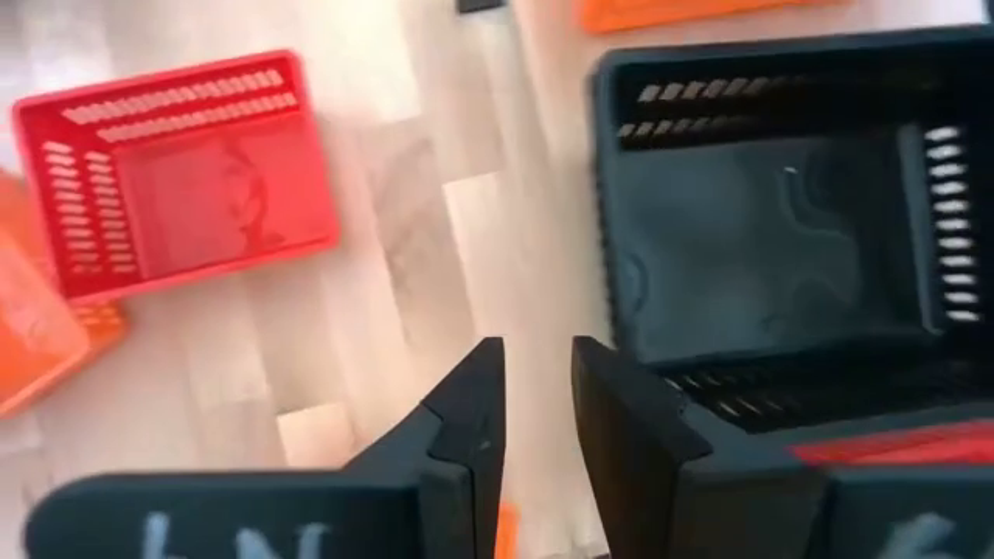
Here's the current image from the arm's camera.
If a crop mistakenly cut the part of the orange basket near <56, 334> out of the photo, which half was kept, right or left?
right
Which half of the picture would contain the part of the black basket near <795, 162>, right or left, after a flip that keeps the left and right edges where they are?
right
